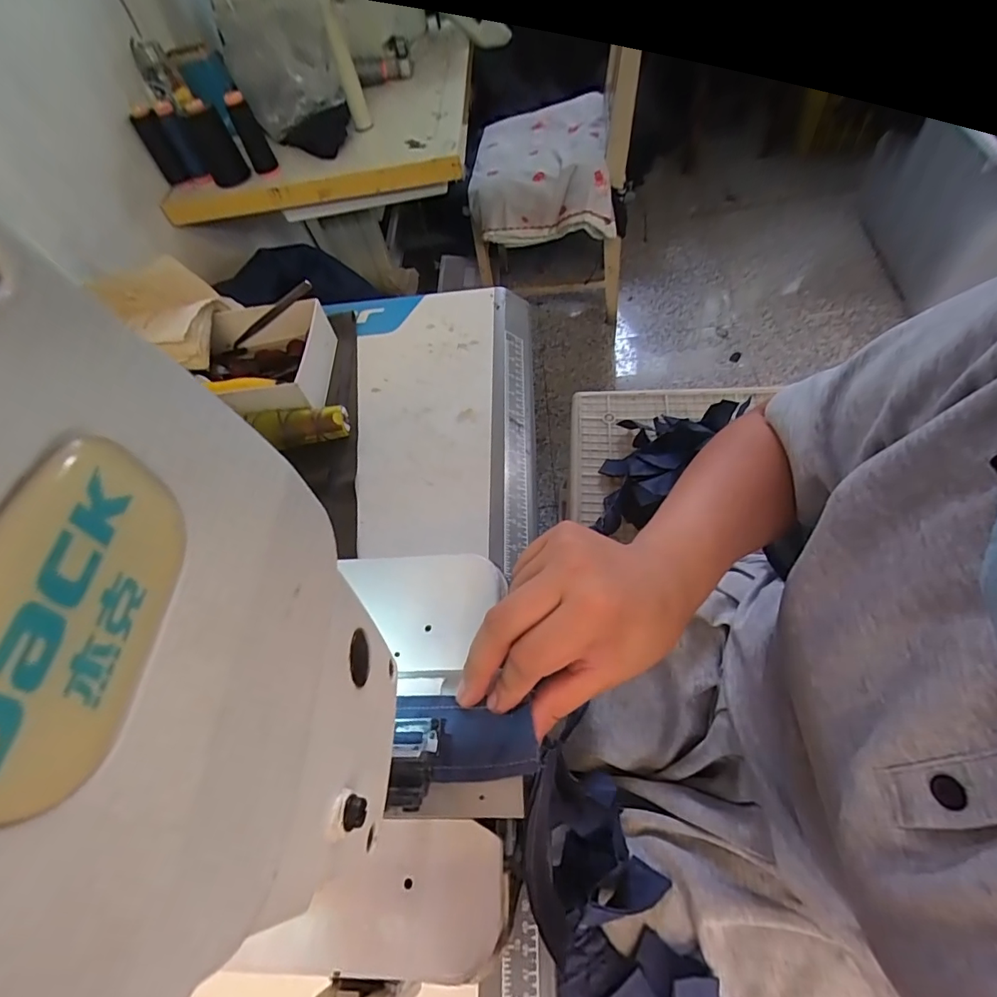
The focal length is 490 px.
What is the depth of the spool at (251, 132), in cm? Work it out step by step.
Edges: (231, 89), (269, 173)
True size: about 14.8 cm
Size in the image = sqrt((269 - 231)^2 + (173 - 89)^2) = 92 px
Depth = focal length * true size / size in the image = 490 * 14.8 / 92 = 78.8 cm
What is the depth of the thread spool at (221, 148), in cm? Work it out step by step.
Edges: (190, 101), (237, 185)
True size: about 15.7 cm
Size in the image = sqrt((237 - 190)^2 + (185 - 101)^2) = 96 px
Depth = focal length * true size / size in the image = 490 * 15.7 / 96 = 80.1 cm
